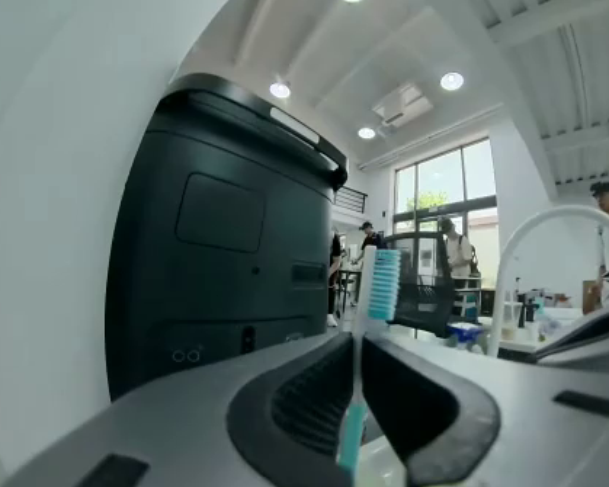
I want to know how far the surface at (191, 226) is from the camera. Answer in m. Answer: 0.373 metres
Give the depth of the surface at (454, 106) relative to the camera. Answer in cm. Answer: 403.7 centimetres
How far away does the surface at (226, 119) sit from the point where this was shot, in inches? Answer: 15.7 inches
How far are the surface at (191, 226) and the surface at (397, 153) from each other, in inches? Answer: 259.3 inches
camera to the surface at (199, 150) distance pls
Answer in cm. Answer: 37.7 centimetres
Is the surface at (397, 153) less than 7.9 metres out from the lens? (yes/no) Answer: yes
